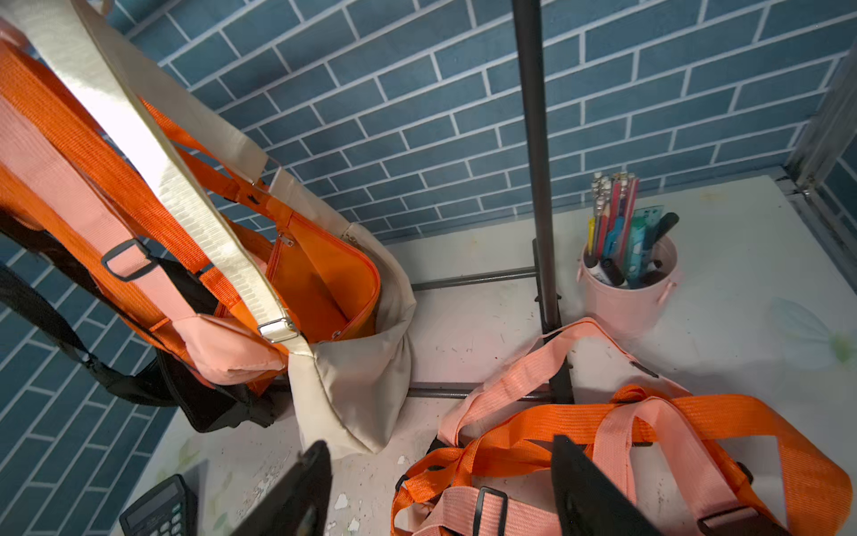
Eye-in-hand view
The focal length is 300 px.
When painting this scene from back to front, would the long cream strap seen at (105,97) be painted after the orange strap seen at (504,453)?
Answer:
Yes
After rotating the image 180 degrees, is the orange strap seen at (504,453) on the right or left of the long cream strap seen at (105,97)?
Answer:
Left
From the camera's view, which side of the long cream strap seen at (105,97) faces away from the orange strap seen at (504,453), right or left, so a sideways reach there won't hit the orange strap seen at (504,453)?
Answer:
Left
